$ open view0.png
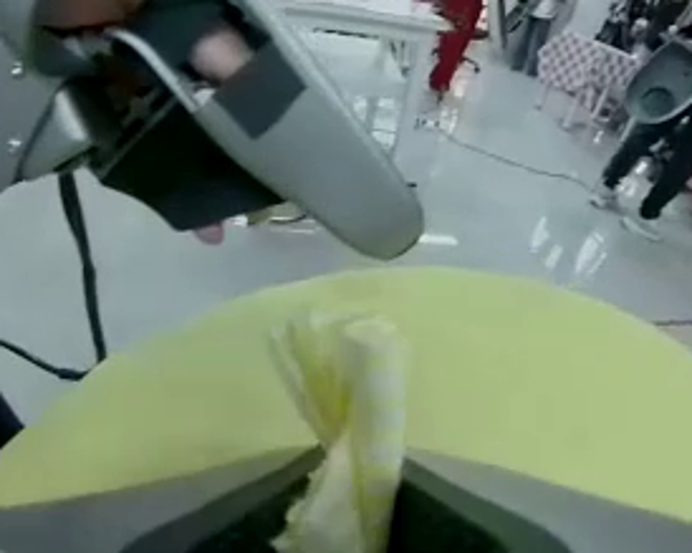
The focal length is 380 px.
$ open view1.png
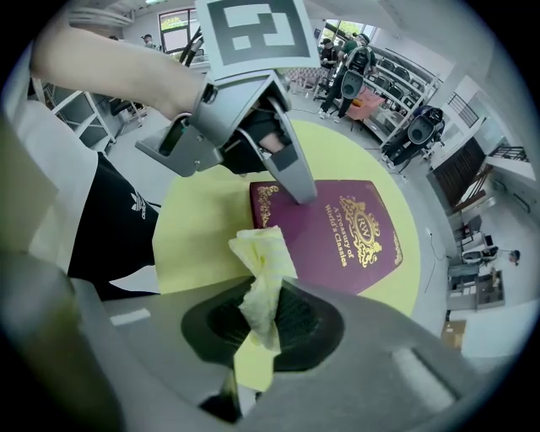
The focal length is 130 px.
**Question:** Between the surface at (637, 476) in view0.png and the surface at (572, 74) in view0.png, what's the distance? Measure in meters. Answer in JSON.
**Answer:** {"answer_m": 3.48}

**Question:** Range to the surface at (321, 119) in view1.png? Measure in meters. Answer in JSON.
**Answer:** {"answer_m": 1.87}

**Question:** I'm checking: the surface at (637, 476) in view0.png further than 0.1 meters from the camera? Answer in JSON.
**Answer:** {"answer": true}

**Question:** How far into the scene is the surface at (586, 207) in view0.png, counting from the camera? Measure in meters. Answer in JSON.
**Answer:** {"answer_m": 1.91}

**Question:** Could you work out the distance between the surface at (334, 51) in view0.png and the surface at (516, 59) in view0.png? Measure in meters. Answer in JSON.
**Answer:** {"answer_m": 3.56}

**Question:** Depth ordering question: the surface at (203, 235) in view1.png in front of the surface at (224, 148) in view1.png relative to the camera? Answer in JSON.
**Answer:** {"answer": false}

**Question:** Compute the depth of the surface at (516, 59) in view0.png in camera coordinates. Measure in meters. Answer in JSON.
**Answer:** {"answer_m": 3.73}

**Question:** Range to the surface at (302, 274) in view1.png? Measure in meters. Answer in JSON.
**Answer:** {"answer_m": 0.12}

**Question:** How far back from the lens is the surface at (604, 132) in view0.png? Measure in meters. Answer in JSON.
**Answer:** {"answer_m": 2.89}

